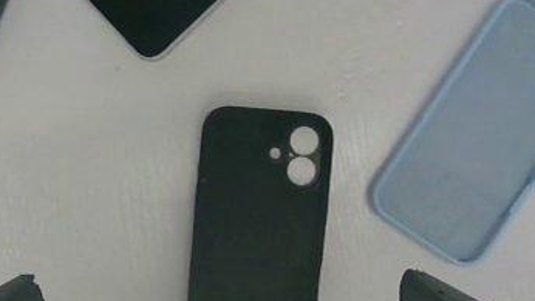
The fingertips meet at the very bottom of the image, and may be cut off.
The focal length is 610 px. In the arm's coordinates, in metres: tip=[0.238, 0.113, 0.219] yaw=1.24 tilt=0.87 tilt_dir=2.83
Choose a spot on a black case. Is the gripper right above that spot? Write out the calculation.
Black case: at (257, 253)
Spot straight below the gripper: (234, 241)
Error right in the picture ≈ 0.013 m
Error up in the picture ≈ -0.008 m
Picture right, in the arm's axes = (cos(yaw), sin(yaw)) = (cos(1.24), sin(1.24)) = (0.325, 0.946)
Picture up, in the arm's axes = (-sin(yaw), cos(yaw)) = (-0.946, 0.325)
Move = error right * picture right + error up * picture up = 0.013 * (0.325, 0.946) + (-0.008) * (-0.946, 0.325) = (0.012, 0.010) m
Target = tip + move = (0.238, 0.113) + (0.012, 0.010) = (0.250, 0.123) m
Distance to move = sqrt(0.012^2 + 0.010^2) = 0.016 m
Lined up (within 0.02 m)? 0.016 < 0.02, so yes
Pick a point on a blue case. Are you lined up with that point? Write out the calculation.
Blue case: at (511, 99)
Spot straight below the gripper: (234, 241)
Error right in the picture ≈ 0.156 m
Error up in the picture ≈ 0.080 m
Picture right, in the arm's axes = (cos(yaw), sin(yaw)) = (cos(1.24), sin(1.24)) = (0.325, 0.946)
Picture up, in the arm's axes = (-sin(yaw), cos(yaw)) = (-0.946, 0.325)
Move = error right * picture right + error up * picture up = 0.156 * (0.325, 0.946) + 0.080 * (-0.946, 0.325) = (-0.025, 0.174) m
Target = tip + move = (0.238, 0.113) + (-0.025, 0.174) = (0.213, 0.287) m
Distance to move = sqrt((-0.025)^2 + 0.174^2) = 0.176 m
Lined up (within 0.02 m)? 0.176 >= 0.02, so no
